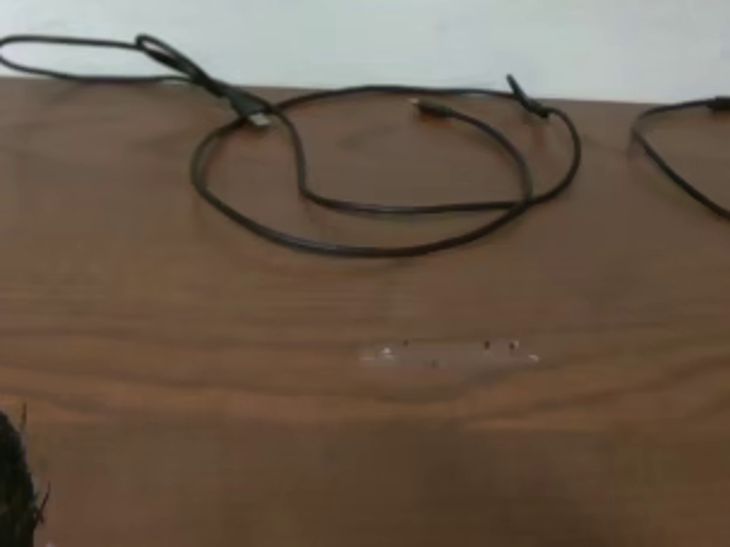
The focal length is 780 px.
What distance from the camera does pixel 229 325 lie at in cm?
38.6

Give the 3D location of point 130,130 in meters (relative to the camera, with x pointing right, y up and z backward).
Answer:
(-0.164, 0.101, -0.549)

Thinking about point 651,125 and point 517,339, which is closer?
point 517,339

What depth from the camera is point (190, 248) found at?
17.25 inches

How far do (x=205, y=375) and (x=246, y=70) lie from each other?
1.070 feet

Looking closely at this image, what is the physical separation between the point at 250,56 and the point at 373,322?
302mm

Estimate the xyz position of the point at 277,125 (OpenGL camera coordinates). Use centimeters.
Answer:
(-6.3, 10.8, -56.6)

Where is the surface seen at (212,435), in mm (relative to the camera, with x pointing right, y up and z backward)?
(-62, -66, -330)

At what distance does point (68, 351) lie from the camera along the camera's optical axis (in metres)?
0.368

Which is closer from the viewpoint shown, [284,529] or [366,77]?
[284,529]

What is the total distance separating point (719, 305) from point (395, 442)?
0.204 m

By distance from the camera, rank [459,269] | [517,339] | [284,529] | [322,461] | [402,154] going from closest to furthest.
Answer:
[284,529], [322,461], [517,339], [459,269], [402,154]

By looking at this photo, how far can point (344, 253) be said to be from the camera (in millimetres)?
439

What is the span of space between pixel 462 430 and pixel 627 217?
0.219 meters

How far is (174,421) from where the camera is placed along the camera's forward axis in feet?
1.101

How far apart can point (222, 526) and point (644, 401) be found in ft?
0.632

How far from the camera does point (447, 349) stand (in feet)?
1.247

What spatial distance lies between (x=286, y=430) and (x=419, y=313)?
10.2 centimetres

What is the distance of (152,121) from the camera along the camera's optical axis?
56.4 centimetres

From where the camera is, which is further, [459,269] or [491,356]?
[459,269]

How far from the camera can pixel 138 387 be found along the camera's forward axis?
351 millimetres

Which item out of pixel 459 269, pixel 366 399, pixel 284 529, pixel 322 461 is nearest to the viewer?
pixel 284 529

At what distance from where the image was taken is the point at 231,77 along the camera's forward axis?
0.614m
